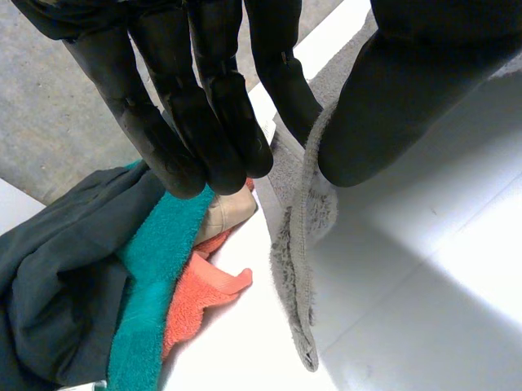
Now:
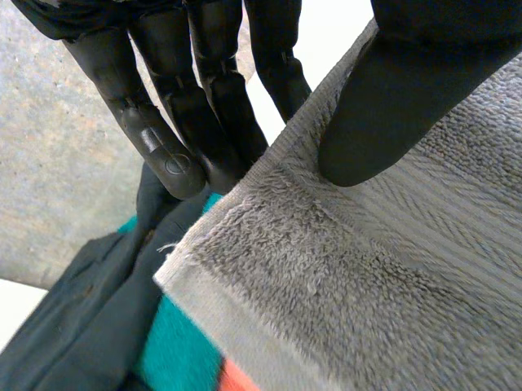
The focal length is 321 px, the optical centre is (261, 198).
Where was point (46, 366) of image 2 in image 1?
[56, 230]
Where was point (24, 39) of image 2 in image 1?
out of view
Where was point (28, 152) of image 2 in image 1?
[64, 82]
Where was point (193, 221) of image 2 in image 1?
hidden
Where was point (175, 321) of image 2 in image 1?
[160, 224]
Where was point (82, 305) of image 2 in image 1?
[88, 204]
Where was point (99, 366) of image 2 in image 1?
[96, 238]
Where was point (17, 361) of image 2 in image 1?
[31, 228]
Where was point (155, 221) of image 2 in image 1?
hidden
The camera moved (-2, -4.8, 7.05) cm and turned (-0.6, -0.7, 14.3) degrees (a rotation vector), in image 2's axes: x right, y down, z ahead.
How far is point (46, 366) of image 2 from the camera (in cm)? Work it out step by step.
Match in image 1: (56, 230)
Lens distortion: small
Without the rotation = (56, 230) rotated by (0.6, 0.7, -14.3) degrees = (75, 275)
Shift in y = 275 - 366 = -91 px
Pixels from centre = 275 - 198 = 77 px
Depth = (focal length * move down - pixels from centre * move ahead) / shift = (321 * (-4.8) - 77 * 7.05) / (-91) = (-1540.8 - 542.85) / (-91) = -2083.65 / (-91) = 22.9 cm
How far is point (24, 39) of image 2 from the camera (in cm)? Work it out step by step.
Match in image 1: out of view, so can't triangulate
Estimated depth ≈ 43.4 cm
